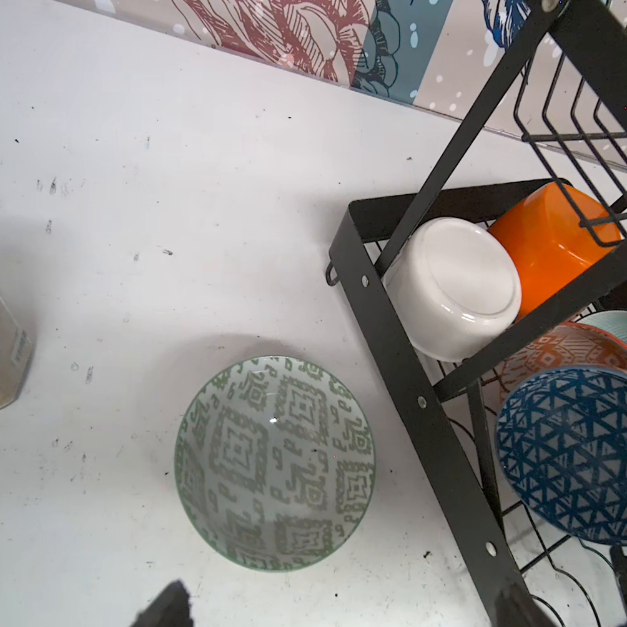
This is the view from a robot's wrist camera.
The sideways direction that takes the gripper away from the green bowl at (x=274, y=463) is right.
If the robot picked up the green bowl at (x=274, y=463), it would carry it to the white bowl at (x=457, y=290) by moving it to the right in the frame.
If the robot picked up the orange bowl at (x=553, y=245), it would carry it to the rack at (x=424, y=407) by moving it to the left in the frame.
